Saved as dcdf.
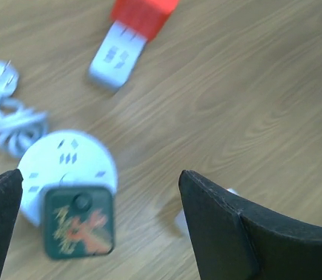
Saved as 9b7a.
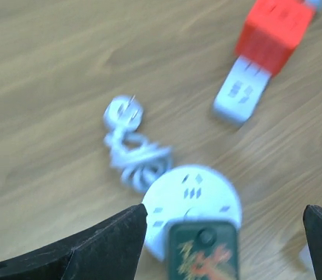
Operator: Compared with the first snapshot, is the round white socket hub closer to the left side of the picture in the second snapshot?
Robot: No
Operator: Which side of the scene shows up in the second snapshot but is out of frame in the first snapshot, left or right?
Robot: Left
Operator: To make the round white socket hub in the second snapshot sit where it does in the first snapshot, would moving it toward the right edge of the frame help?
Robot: No
